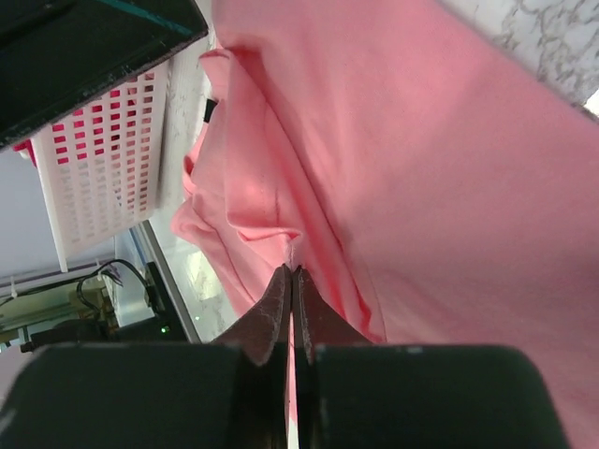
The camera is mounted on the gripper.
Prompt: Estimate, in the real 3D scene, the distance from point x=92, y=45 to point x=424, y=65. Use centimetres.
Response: 10.3 cm

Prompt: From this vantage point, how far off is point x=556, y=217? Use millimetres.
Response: 96 mm

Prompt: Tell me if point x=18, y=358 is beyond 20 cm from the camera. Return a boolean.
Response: true

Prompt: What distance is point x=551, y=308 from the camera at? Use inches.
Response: 4.0 in

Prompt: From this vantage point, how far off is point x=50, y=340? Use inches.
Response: 14.6 in

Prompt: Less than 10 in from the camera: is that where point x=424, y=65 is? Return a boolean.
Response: true

